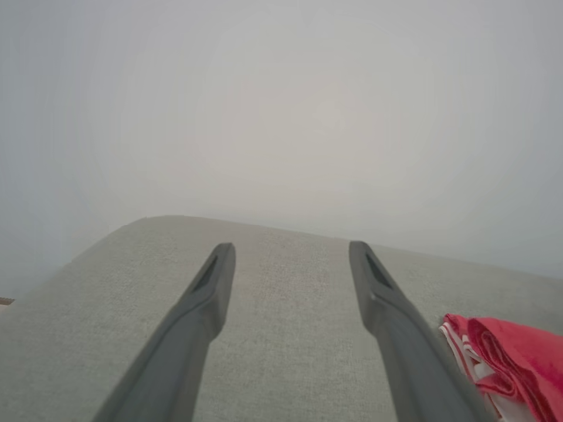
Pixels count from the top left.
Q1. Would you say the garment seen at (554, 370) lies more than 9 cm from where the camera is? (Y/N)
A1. Y

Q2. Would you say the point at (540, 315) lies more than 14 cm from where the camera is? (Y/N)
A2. Y

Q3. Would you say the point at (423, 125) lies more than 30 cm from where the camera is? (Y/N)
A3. Y

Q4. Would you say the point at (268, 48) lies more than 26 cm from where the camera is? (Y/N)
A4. Y

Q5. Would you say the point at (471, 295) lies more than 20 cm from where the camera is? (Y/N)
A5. Y

